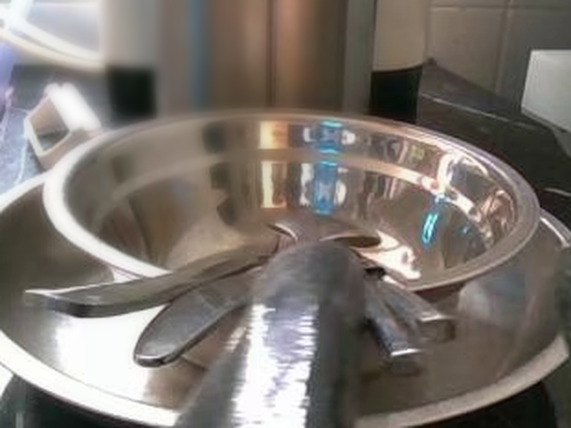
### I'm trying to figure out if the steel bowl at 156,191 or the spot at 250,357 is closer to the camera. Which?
The spot at 250,357

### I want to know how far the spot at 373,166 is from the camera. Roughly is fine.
Approximately 253 mm

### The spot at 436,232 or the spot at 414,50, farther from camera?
The spot at 414,50

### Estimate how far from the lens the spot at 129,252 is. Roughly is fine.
Approximately 223 mm

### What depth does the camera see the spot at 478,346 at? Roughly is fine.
Approximately 191 mm

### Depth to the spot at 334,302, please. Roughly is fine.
Approximately 76 mm

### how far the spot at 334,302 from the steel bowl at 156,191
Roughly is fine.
Approximately 173 mm

